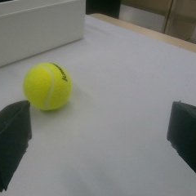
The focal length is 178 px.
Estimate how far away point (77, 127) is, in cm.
23.8
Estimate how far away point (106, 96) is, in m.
0.286
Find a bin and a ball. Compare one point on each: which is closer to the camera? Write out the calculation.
Bin: at (20, 31), depth ≈ 34.2 cm
Ball: at (47, 86), depth ≈ 22.2 cm
Depths: 22.2 < 34.2
Closer: ball
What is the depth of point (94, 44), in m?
0.431
